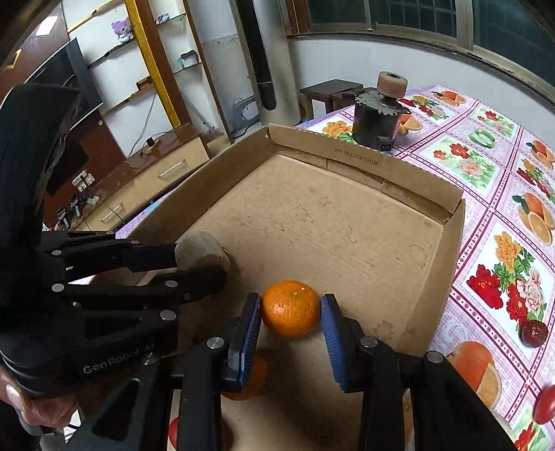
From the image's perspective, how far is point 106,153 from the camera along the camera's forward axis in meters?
1.45

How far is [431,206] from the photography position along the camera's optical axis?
0.16 metres

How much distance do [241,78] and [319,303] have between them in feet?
7.16

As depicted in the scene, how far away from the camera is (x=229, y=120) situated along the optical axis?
1.96 meters

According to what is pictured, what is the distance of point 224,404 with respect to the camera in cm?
10.2

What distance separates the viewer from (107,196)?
1.29 metres

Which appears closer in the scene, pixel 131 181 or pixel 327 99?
pixel 327 99

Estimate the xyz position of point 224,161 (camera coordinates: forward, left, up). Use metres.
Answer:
(0.208, 0.052, 0.062)

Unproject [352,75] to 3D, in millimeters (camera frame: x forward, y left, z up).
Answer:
(1282, -512, 1071)

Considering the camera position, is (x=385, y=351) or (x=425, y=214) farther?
(x=425, y=214)

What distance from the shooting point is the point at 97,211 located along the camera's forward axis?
1.27m

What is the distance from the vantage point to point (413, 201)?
168mm

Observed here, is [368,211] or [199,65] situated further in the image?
[199,65]

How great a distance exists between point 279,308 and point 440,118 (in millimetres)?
398

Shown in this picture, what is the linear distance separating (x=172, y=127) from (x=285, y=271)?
202.6 cm

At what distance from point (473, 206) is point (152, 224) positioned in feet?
1.00

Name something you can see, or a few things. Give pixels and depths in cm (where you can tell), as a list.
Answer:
- orange [291, 307]: 11.0 cm
- dark red fruit [534, 332]
- flowered tablecloth [503, 267]
- box floor [319, 226]: 17.5 cm

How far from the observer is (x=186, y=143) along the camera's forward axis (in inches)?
58.21
